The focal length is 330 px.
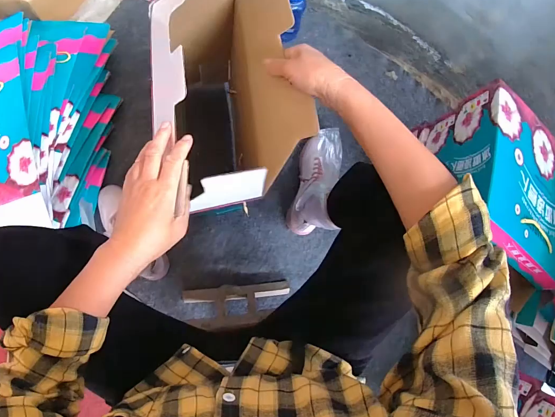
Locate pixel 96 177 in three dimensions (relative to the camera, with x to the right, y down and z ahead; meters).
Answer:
(-0.418, -0.076, 0.672)

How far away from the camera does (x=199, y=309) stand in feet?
2.377

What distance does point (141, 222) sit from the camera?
30.4cm

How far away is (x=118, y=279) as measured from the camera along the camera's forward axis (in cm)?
29.1

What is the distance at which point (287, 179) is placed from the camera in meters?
0.790

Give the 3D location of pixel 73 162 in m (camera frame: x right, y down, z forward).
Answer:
(-0.456, -0.108, 0.629)

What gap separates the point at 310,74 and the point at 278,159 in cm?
11.6

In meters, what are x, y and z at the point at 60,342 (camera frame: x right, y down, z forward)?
(-0.200, 0.133, 0.243)

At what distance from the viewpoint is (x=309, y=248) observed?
0.801 m

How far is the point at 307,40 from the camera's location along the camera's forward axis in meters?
0.855

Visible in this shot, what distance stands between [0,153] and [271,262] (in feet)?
2.158

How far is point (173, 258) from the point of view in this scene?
71.3cm

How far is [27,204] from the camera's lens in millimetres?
494

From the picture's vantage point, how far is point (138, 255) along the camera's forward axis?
11.90 inches
